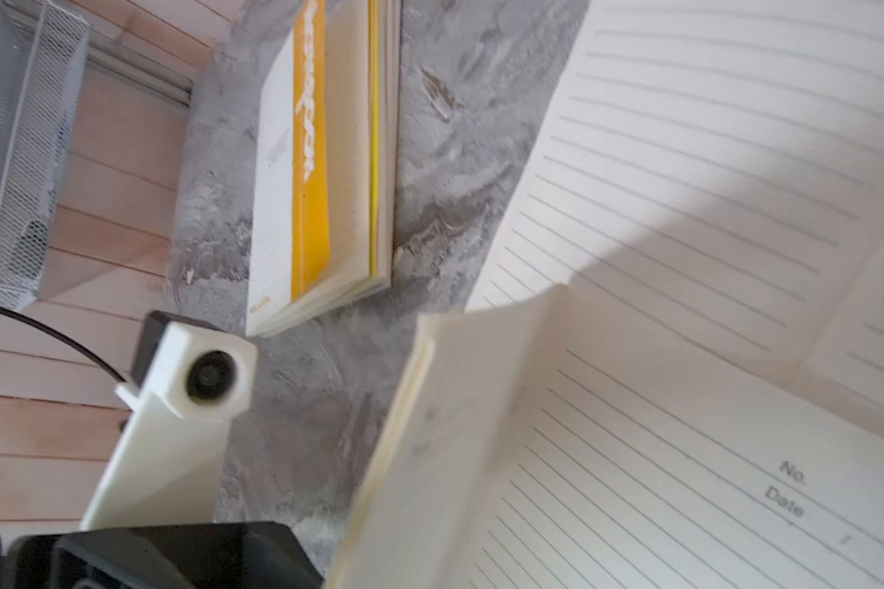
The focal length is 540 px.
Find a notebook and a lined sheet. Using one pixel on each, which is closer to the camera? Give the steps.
Notebook: at (322, 237), depth ≈ 32.0 cm
Lined sheet: at (803, 21), depth ≈ 17.9 cm
Depths: 17.9 < 32.0
Closer: lined sheet
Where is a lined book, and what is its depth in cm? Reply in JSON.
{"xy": [819, 393], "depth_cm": 16.0}
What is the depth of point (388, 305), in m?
0.33
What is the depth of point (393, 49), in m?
0.37
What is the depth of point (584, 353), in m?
0.22
